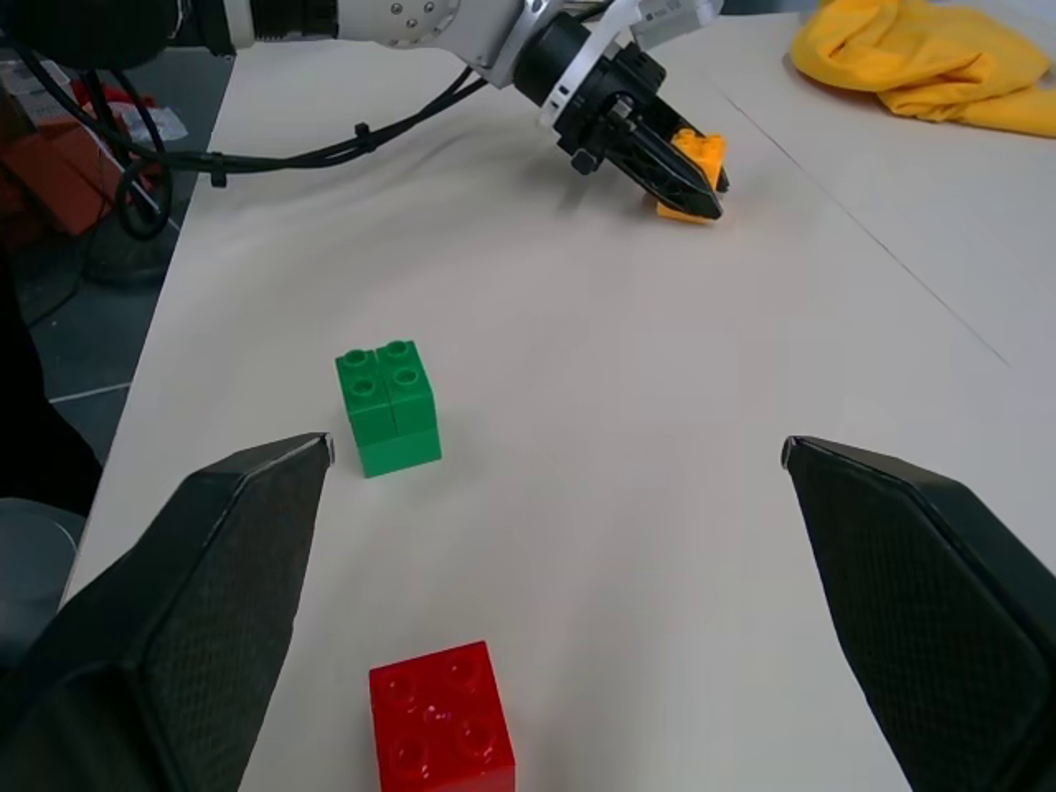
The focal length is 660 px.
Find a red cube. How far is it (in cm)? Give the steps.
Position in the image: (441, 738)
Edges: (375, 733), (503, 715)
Size in the image = √((503 - 375)² + (733 - 715)²) = 129 px
True size ≈ 3.0 cm
Depth = focal length × true size / size in the image = 660 × 3.0 / 129 = 15.3 cm
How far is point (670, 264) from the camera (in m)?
0.35
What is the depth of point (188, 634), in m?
0.06
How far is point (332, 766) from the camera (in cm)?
17.8
